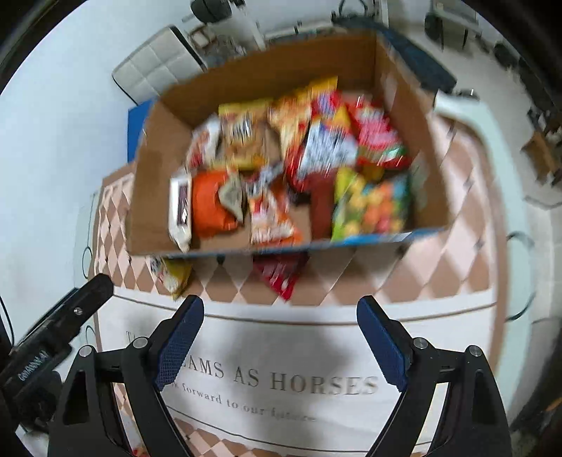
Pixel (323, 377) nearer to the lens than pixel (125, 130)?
Yes
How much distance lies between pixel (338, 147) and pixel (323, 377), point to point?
~315 mm
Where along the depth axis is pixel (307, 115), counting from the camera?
~264 mm
